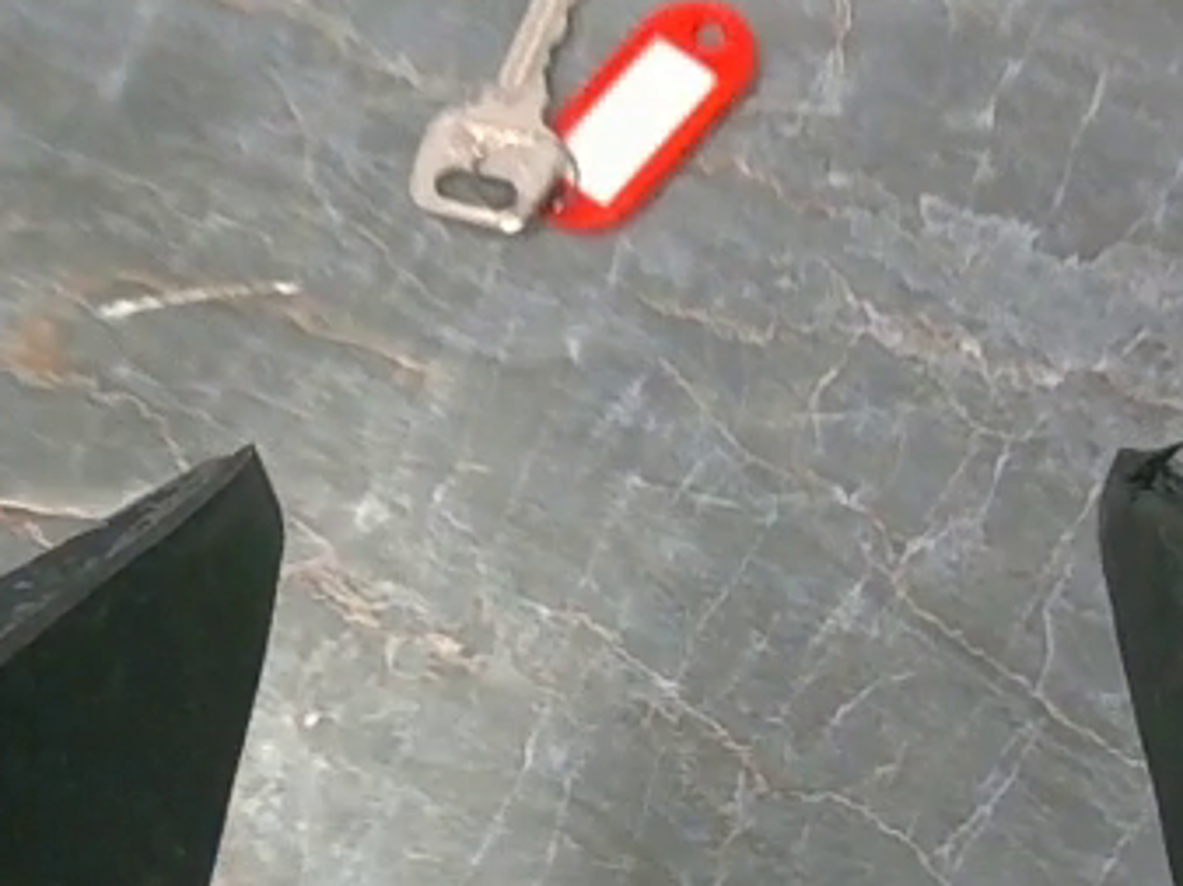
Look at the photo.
**How wide is the red key located at x=631, y=120 from the gripper's point of view? I need it in centimetres. Roughly is fine. Leave out the unit.**
2

**What's the depth of the red key located at x=631, y=120 in this frame? I need it in centimetres. Roughly is fine. Leave out the unit.**
26

**Give me the depth of the silver key located at x=488, y=169. I need it in centimetres. Roughly is fine. Leave out the unit.**
26

**Figure out the length of the red key located at x=631, y=120. I need it in centimetres. Roughly is fine. Leave out the unit.**
5

